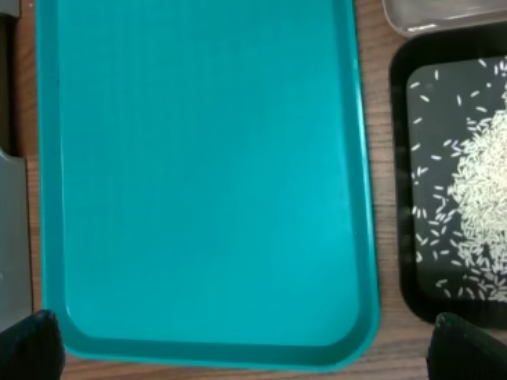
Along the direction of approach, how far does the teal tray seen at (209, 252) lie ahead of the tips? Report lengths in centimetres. Approximately 24.2 centimetres
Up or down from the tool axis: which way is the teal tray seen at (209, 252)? Down
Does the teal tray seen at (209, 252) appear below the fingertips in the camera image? No
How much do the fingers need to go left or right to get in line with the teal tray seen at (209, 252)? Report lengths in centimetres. Left by 3.0 centimetres
